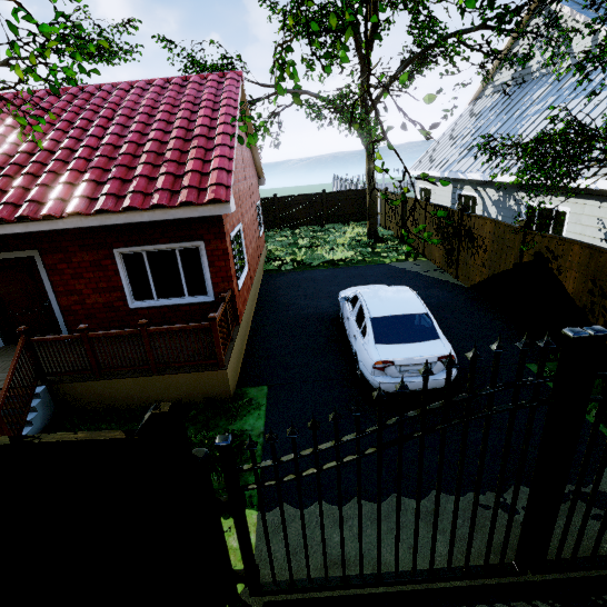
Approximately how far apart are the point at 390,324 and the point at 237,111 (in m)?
6.67

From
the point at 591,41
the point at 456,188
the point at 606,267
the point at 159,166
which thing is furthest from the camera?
the point at 456,188

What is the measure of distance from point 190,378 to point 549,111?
14.0 meters

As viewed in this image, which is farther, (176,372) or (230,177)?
(230,177)

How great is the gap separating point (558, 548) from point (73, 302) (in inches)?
377

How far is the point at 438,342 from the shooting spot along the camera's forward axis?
6538mm

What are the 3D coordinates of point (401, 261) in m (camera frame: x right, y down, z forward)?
(4.23, -1.78, 15.42)

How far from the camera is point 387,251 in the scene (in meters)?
16.4

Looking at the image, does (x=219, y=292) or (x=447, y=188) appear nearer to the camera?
(x=219, y=292)

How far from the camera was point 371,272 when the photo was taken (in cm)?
1420

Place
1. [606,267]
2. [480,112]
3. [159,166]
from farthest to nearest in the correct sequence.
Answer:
[480,112] → [159,166] → [606,267]

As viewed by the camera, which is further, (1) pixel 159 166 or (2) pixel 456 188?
(2) pixel 456 188

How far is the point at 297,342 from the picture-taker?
9.11 metres

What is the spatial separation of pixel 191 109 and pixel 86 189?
379cm

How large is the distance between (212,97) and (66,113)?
394 cm

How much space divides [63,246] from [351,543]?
315 inches

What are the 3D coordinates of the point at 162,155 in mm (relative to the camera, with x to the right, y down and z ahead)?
(-3221, -3394, 8166)

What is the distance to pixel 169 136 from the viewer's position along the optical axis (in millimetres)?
8640

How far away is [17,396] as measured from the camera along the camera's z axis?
6.10m

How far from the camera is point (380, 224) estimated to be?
76.1 ft

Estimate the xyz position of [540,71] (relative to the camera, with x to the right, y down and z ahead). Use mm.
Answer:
(9546, -9313, 14647)

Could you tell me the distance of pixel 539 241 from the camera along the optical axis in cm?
828

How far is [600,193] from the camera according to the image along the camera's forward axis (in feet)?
28.6
